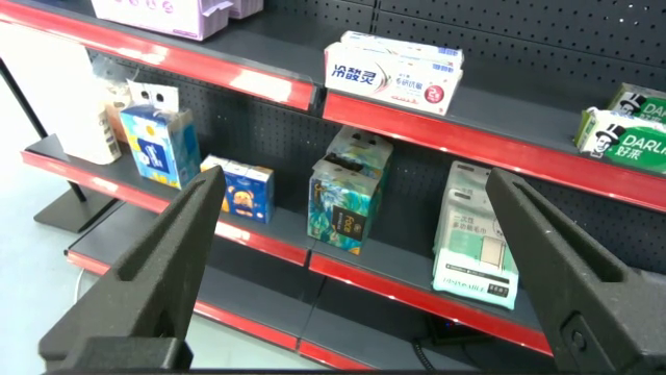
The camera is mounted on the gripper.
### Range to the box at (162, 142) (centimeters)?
about 76.5 cm

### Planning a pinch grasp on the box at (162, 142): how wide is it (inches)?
about 5.9 in

